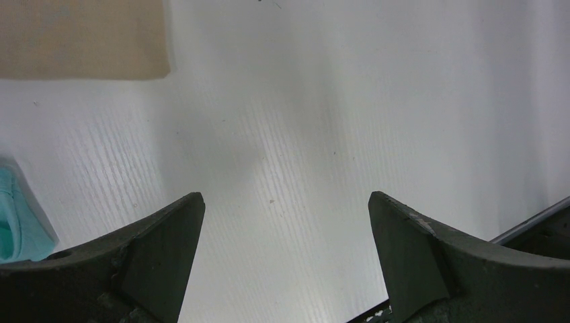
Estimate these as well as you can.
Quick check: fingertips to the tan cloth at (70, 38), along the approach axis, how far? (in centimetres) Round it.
approximately 8 cm
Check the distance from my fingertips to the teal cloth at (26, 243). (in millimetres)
approximately 161 mm
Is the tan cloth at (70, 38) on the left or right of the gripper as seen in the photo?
left
